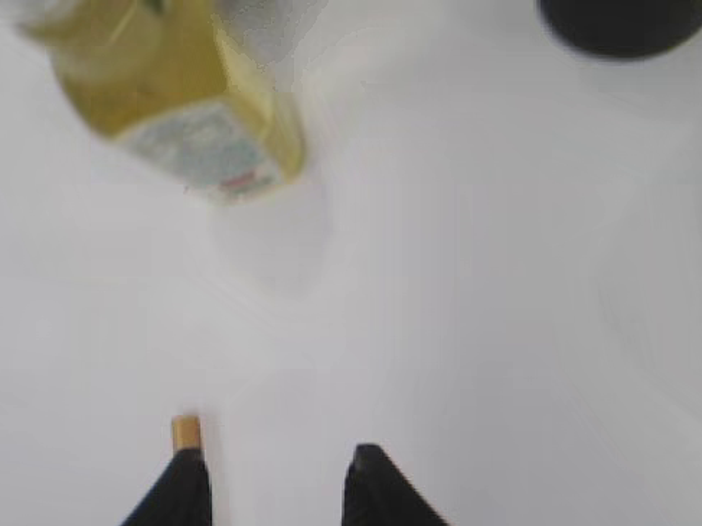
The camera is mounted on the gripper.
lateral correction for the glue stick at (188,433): Left.
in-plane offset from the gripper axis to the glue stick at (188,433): Left 3.8 cm, down 12.4 cm.
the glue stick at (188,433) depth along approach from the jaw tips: 19.9 cm.
